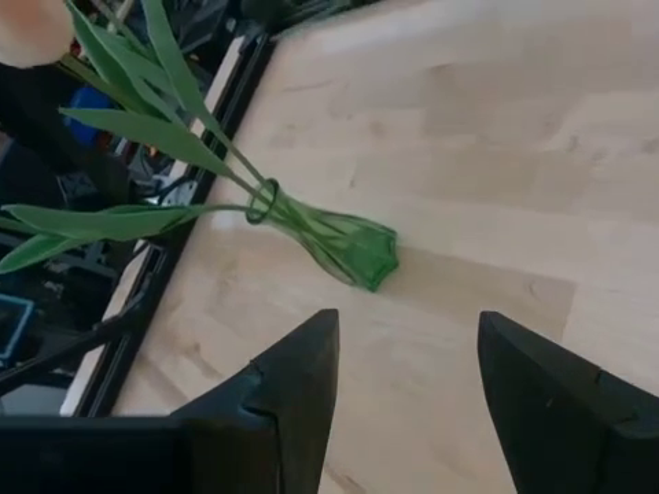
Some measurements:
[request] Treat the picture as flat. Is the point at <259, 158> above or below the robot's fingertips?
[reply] Above.
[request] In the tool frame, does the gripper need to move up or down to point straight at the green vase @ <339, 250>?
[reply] Down.
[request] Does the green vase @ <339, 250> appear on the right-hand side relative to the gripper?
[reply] Nope.
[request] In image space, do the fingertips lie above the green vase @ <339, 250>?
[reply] Nope.
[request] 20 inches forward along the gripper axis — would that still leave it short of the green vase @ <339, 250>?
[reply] Nope.
